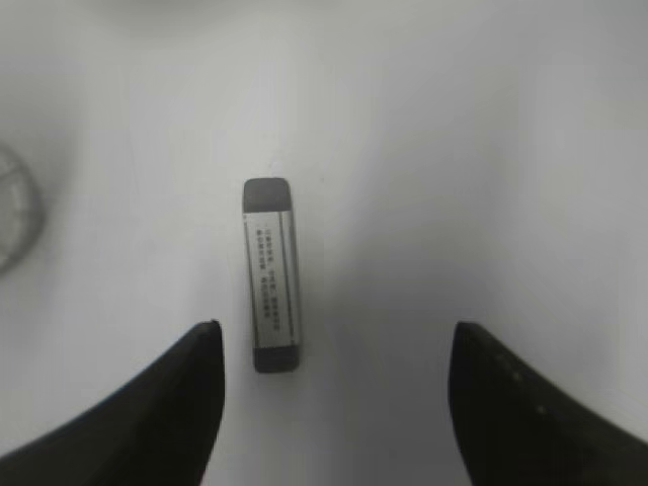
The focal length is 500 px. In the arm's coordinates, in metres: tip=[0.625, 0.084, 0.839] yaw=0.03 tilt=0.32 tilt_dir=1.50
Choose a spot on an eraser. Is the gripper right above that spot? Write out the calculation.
Eraser: pixel (271, 275)
Spot straight below the gripper: (326, 317)
Gap right in the picture ≈ -0.019 m
Gap up in the picture ≈ 0.017 m
Picture right, in the arm's axes = (cos(yaw), sin(yaw)) = (cos(0.03), sin(0.03)) = (1.000, 0.030)
Picture up, in the arm's axes = (-sin(yaw), cos(yaw)) = (-0.030, 1.000)
Move = gap right × picture right + gap up × picture up = -0.019 × (1.000, 0.030) + 0.017 × (-0.030, 1.000) = (-0.020, 0.016) m
Target = tip + move = (0.625, 0.084) + (-0.020, 0.016) = (0.605, 0.100) m
Distance to move = √((-0.020)² + 0.016²) = 0.026 m
Lined up (within 0.02 m)? 0.026 ≥ 0.02, so no
